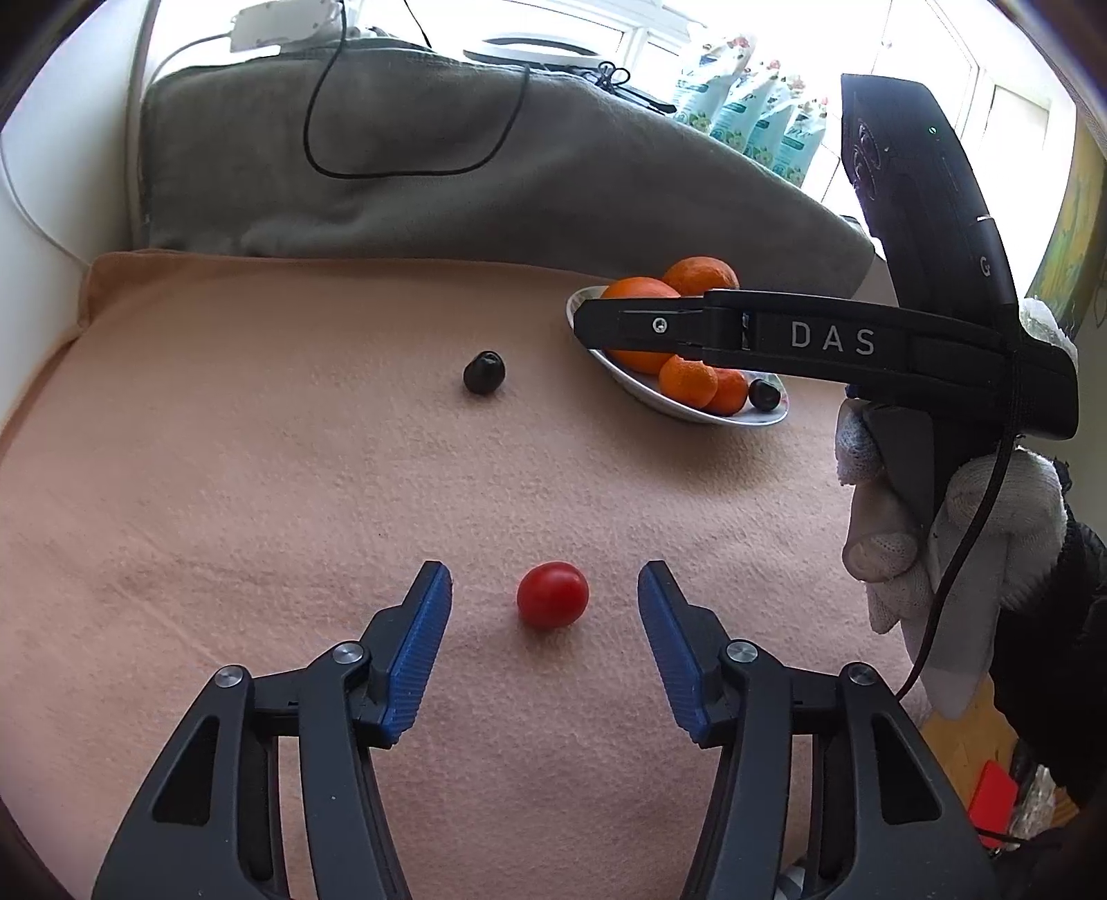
Q1. Which object lies further away from the lens, the red cherry tomato seen at 553,595 or the plate seen at 650,394?
A1. the plate

Q2. Which object lies further away from the lens, the dark plum seen at 483,371 or the grey folded blanket seen at 442,186?
A2. the grey folded blanket

Q3. will need to grip the red cherry tomato seen at 553,595, how wide is it
A3. 2.6 centimetres

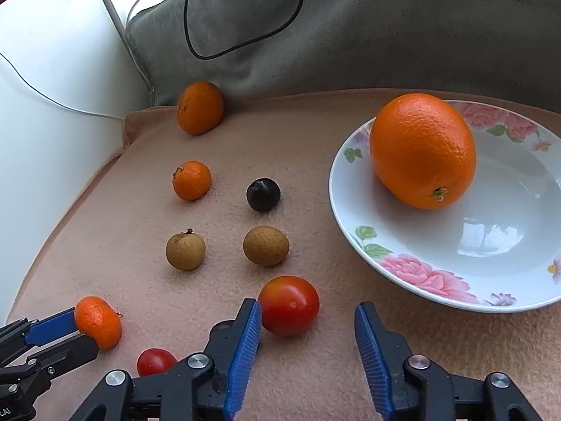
Q4. Which object lies further away from the lens, the dark fruit seen at 263,194 or the larger tomato seen at 288,306?
A4. the dark fruit

Q5. will need to grip the dark fruit seen at 263,194, how wide is it
A5. 2.5 centimetres

